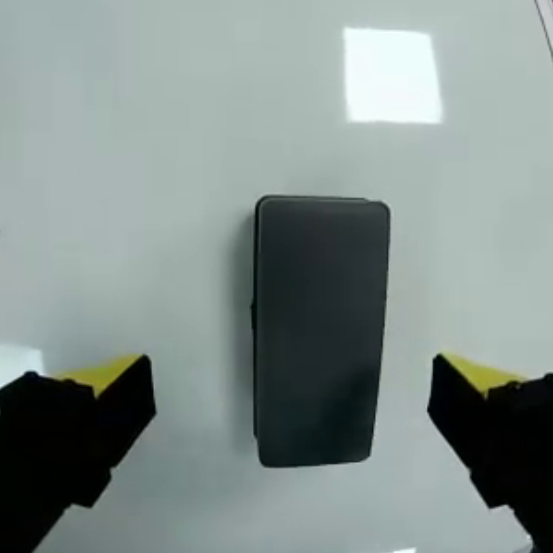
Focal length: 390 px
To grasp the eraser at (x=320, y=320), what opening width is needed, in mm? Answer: 47 mm
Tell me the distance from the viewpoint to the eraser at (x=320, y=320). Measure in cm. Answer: 13.4 cm
